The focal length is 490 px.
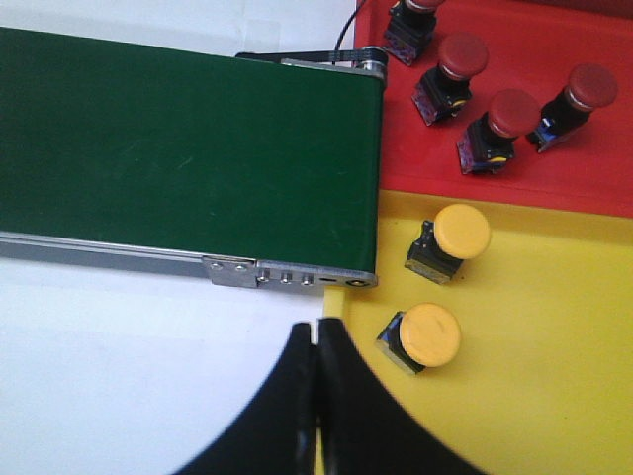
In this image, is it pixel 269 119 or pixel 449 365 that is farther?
pixel 449 365

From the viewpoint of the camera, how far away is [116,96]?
0.333 metres

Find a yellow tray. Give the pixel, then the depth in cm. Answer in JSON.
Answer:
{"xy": [554, 396], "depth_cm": 36.1}

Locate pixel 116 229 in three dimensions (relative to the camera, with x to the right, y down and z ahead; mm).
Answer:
(-123, 2, 305)

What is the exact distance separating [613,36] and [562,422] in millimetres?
375

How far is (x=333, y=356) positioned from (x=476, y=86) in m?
0.414

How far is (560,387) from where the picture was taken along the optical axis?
1.193 ft

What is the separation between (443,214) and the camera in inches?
12.70

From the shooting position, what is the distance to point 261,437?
6.9cm

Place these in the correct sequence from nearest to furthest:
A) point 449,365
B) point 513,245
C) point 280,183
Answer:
point 280,183, point 449,365, point 513,245

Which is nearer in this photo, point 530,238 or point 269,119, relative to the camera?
point 269,119

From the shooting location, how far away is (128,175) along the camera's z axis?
317 millimetres

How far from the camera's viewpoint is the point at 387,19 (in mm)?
456

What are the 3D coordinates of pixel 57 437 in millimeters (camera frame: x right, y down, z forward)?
(-170, 141, 326)

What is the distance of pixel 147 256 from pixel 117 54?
14.6cm

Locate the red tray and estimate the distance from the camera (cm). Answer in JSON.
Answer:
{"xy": [535, 59], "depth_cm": 46.7}

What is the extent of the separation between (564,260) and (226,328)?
27.5 cm

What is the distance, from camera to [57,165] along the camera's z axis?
0.314 meters

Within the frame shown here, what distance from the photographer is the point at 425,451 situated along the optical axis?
2.55 inches
